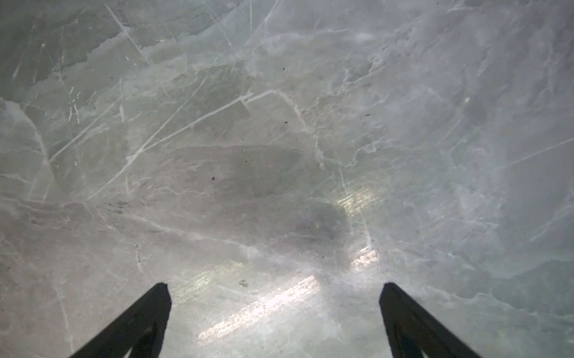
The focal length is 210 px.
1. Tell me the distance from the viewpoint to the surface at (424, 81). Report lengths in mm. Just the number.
137
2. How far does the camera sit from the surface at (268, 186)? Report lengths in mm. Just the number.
143
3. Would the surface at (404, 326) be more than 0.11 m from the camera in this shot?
nope
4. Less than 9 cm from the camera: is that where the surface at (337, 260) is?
nope
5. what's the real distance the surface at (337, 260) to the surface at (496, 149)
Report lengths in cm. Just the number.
12.1
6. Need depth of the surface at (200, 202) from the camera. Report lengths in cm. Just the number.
14.4
